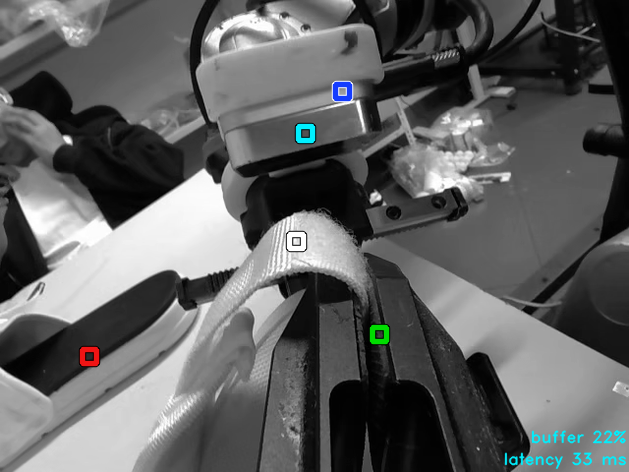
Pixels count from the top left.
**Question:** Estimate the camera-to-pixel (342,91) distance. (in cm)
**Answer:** 10.2 centimetres

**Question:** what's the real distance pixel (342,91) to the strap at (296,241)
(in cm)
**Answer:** 4.7 centimetres

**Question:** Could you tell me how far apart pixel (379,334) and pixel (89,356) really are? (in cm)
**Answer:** 28.5 centimetres

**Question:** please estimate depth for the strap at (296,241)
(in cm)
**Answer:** 7.9 centimetres

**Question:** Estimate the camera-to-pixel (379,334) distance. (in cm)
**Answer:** 6.7 centimetres

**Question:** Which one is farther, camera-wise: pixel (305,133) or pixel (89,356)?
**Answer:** pixel (89,356)

